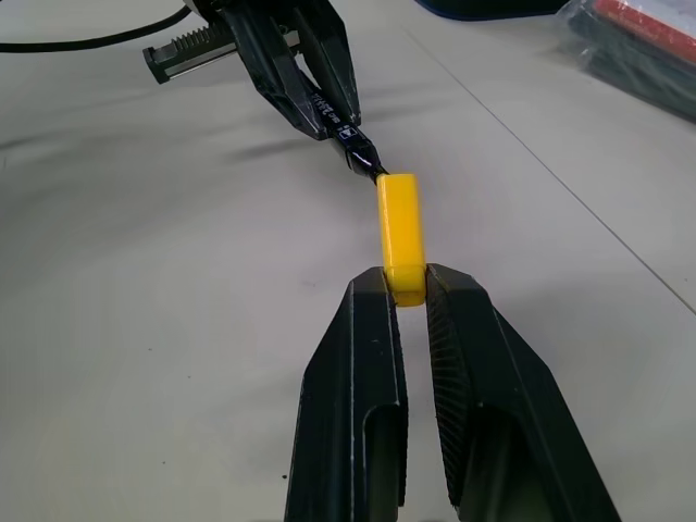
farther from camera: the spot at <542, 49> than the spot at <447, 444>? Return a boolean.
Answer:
true
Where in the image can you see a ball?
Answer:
I don't see the ball anywhere in the frame.
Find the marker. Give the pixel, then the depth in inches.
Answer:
<346, 136>, 6.5 in
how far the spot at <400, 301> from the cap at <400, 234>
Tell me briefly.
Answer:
That's roughly 0.6 in.
